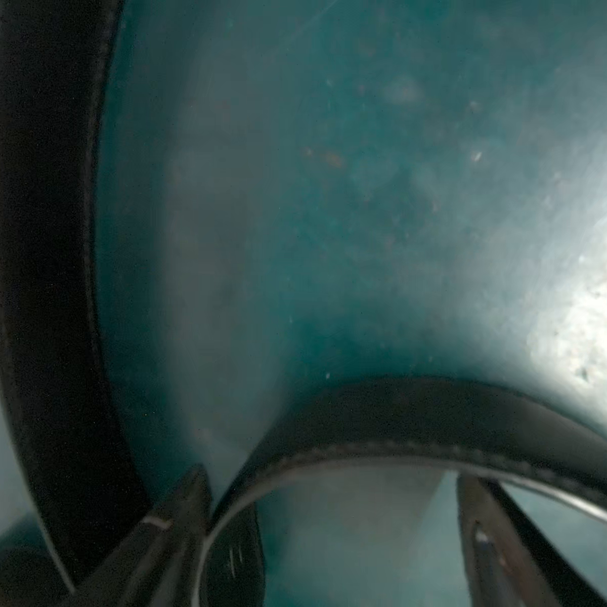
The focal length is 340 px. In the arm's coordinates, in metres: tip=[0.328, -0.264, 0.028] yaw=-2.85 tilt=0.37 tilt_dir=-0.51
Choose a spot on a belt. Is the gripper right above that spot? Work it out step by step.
Belt: pixel (440, 433)
Where the gripper would land: (339, 445)
Offset right in the picture: about 0.029 m
Offset up in the picture: about 0.026 m
Picture right, in the arm's axes = (cos(yaw), sin(yaw)) = (cos(-2.85), sin(-2.85)) = (-0.958, -0.287)
Picture up, in the arm's axes = (-sin(yaw), cos(yaw)) = (0.287, -0.958)
Move = offset right * picture right + offset up * picture up = 0.029 * (-0.958, -0.287) + 0.026 * (0.287, -0.958) = (-0.020, -0.033) m
Target = tip + move = (0.328, -0.264) + (-0.020, -0.033) = (0.308, -0.297) m
Length of the move = sqrt((-0.020)^2 + (-0.033)^2) = 0.039 m
Lined up (within 0.02 m)? 0.039 >= 0.02, so no
